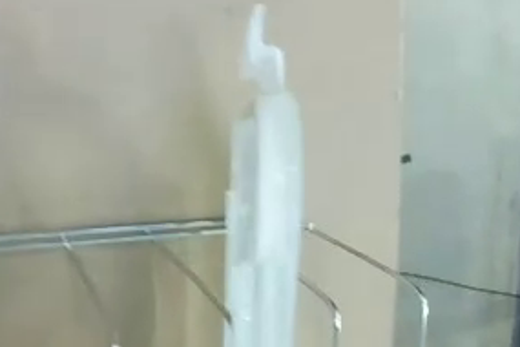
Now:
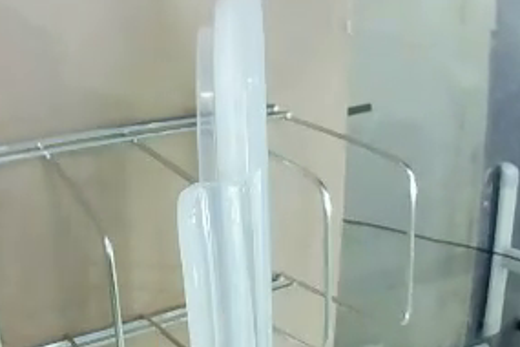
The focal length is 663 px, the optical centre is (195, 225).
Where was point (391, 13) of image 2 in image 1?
[428, 63]
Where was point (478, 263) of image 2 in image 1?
[518, 310]
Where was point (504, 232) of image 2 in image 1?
out of view
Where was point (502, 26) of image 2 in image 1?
out of view
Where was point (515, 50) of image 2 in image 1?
out of view
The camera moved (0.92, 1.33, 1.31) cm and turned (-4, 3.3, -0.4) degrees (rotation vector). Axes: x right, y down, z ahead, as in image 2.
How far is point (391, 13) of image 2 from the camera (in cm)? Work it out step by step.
In image 1: (428, 63)
Lens distortion: too large to triangulate
Depth by eye ≈ 137.8 cm
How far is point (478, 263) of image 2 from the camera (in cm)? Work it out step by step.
In image 1: (518, 310)
Lens distortion: too large to triangulate
Depth by eye ≈ 166.7 cm
